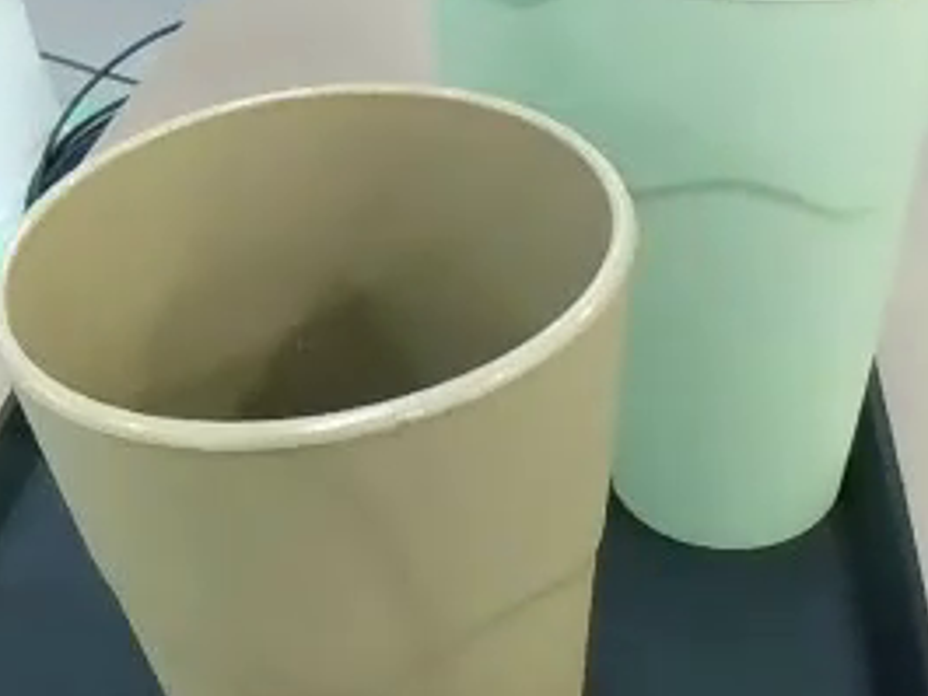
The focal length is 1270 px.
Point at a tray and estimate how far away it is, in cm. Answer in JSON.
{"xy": [740, 666], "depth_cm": 29.8}
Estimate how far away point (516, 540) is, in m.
0.16
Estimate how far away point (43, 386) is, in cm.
14.2
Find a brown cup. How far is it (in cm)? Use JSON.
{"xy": [306, 327], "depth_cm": 22.0}
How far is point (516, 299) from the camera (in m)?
0.20
